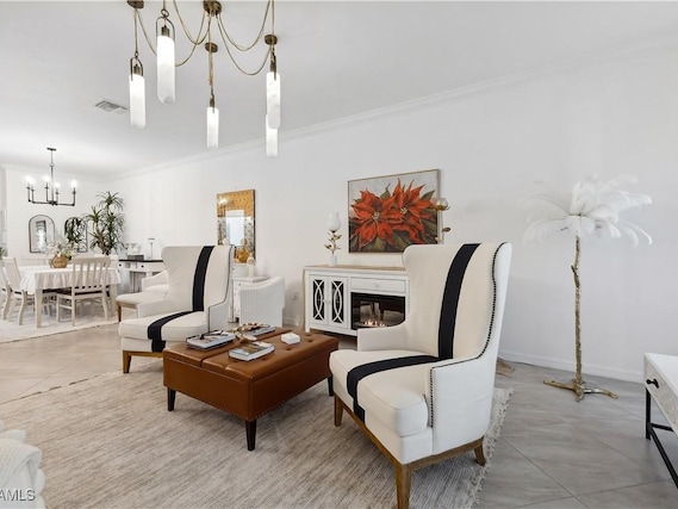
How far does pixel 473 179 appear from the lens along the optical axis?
10.9 feet

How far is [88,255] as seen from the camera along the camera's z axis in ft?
24.0

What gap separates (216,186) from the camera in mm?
5441

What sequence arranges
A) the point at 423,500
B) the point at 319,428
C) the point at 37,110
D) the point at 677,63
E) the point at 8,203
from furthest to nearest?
the point at 8,203 > the point at 37,110 > the point at 677,63 > the point at 319,428 > the point at 423,500

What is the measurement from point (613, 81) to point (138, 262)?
6.88 metres

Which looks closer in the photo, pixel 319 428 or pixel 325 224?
pixel 319 428

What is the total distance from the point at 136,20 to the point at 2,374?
9.77 feet

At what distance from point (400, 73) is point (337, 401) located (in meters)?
2.72

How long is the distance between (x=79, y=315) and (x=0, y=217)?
3.12 meters

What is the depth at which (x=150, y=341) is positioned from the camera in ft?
8.80

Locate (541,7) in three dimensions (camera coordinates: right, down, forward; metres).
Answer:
(1.30, -1.58, 2.21)

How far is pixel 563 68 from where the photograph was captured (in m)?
2.89

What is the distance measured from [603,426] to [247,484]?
205cm

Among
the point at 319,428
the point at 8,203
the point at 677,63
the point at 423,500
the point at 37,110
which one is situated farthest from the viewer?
the point at 8,203

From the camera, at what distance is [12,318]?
4843 mm

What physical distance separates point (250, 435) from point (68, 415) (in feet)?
4.20

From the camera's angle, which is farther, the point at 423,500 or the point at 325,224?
the point at 325,224

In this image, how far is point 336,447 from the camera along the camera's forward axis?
1.82 m

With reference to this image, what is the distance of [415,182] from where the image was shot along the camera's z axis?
365 centimetres

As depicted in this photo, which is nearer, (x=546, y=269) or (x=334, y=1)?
(x=334, y=1)

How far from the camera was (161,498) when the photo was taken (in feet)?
4.69

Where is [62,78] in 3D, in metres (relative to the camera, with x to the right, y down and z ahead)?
(-2.45, -1.57, 2.99)

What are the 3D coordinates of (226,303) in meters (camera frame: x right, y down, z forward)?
(-1.00, 0.43, 3.02)
